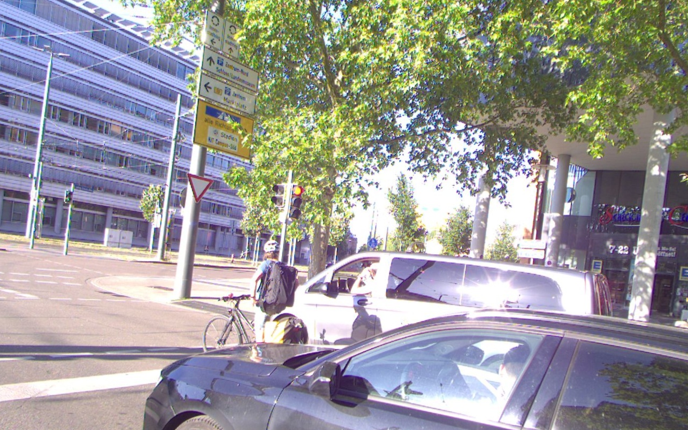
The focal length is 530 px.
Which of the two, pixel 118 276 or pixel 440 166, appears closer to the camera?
pixel 440 166

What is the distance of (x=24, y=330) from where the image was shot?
7.83m

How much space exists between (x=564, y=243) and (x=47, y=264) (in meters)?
33.2

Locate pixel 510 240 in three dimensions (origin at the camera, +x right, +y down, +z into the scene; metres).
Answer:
(17.04, 2.52, 53.52)

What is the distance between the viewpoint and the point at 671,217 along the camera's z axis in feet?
105

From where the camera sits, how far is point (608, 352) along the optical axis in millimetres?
2041

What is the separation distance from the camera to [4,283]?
1360 cm

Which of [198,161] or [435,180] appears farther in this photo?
[198,161]

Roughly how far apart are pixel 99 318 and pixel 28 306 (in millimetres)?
1440

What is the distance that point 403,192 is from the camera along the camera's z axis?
3867cm

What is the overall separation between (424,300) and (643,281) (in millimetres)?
19576

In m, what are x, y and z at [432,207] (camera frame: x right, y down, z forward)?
(8.36, -0.65, 49.77)

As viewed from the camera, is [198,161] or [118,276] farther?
[198,161]

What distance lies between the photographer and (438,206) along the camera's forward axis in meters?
49.6

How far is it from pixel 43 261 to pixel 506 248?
42.8 metres

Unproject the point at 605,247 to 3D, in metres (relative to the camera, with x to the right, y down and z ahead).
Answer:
(17.19, 2.05, 34.25)

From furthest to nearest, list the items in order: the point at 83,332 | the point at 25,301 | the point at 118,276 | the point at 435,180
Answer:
the point at 118,276, the point at 435,180, the point at 25,301, the point at 83,332

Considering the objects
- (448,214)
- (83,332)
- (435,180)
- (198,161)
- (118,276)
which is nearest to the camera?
(83,332)

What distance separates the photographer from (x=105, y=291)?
605 inches

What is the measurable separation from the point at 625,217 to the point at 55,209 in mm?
57794

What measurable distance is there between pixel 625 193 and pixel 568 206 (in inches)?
161

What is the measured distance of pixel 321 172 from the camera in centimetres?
1721

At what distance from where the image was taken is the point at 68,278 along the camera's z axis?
57.7ft
